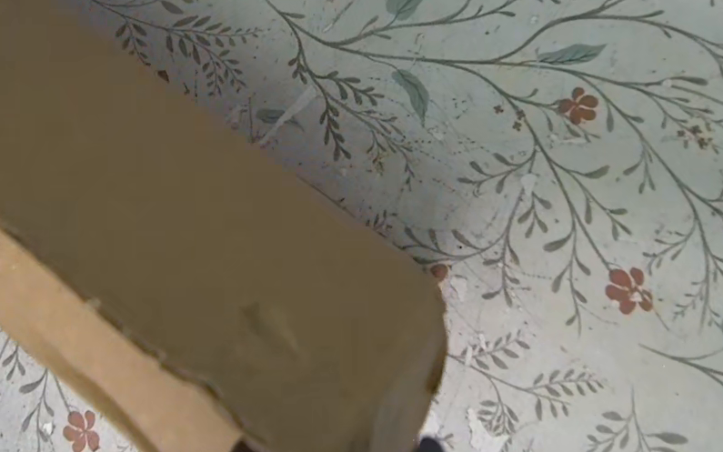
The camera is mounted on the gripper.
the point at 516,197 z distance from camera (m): 0.276
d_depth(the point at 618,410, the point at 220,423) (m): 0.173
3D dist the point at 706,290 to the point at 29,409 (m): 0.305
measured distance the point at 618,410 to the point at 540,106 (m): 0.122
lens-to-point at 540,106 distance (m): 0.275
